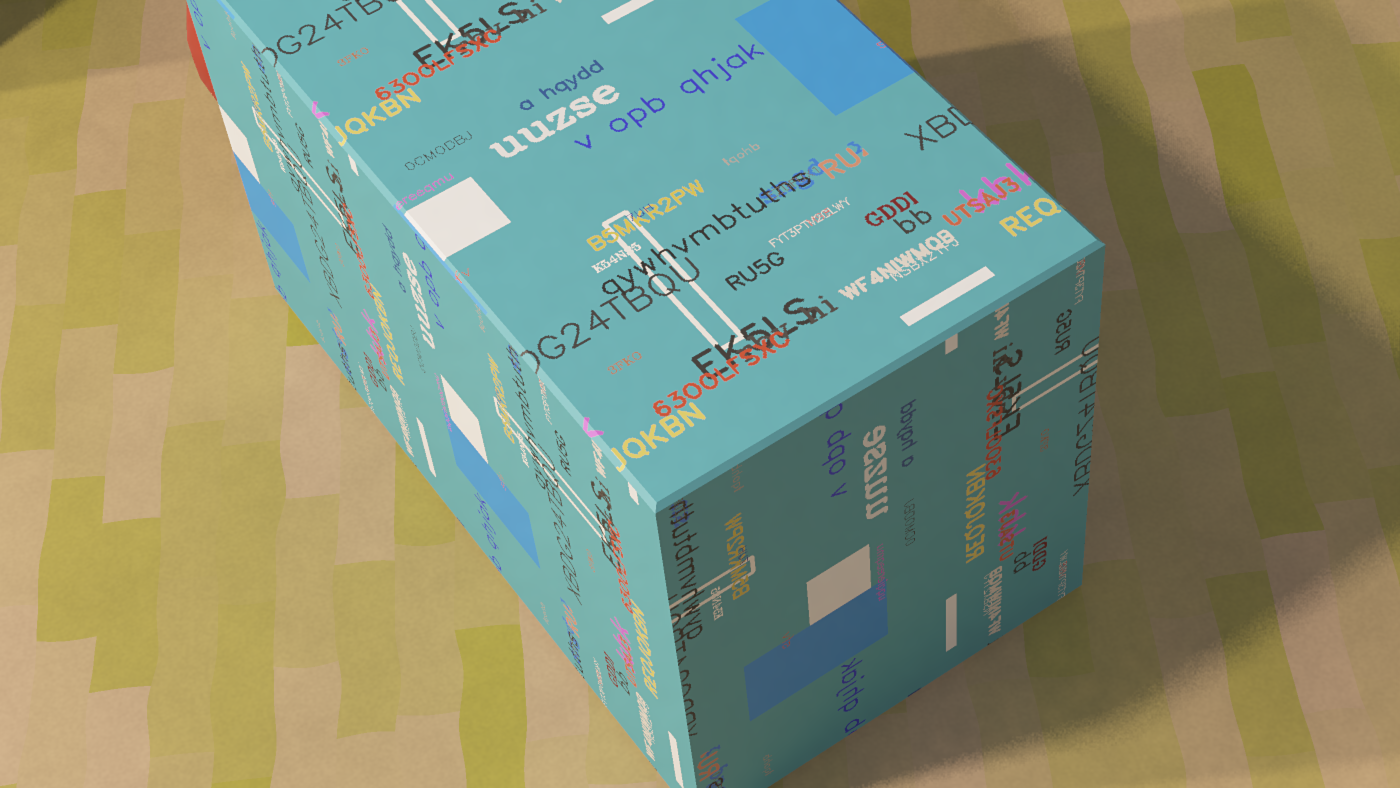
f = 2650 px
Does the gap between the lens and pixel (533, 317) exceed 80 centimetres?
=> No
Would you say pixel (715, 182) or pixel (260, 192) is farther from the camera?
=> pixel (260, 192)
Camera-to-pixel (240, 515) range?
=> Approximately 42.6 centimetres.
